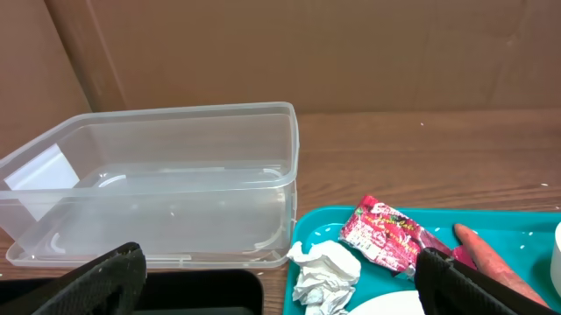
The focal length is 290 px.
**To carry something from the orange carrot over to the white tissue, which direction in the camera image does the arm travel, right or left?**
Left

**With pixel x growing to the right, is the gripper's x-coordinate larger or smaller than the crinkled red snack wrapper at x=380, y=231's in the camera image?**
Smaller

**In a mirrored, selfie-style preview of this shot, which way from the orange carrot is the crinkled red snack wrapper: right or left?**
Right

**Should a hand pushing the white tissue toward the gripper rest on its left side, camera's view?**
No

